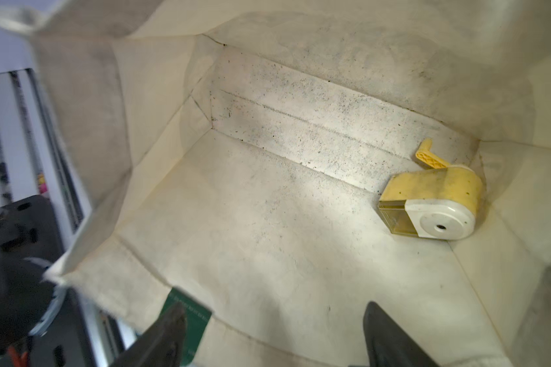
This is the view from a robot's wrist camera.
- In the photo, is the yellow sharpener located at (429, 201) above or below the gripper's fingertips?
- The yellow sharpener located at (429, 201) appears above the gripper's fingertips in the photo.
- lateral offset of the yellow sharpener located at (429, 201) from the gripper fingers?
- Probably 15.0 centimeters right.
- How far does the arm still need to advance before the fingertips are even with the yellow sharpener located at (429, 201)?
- Looks like 12.4 centimeters.
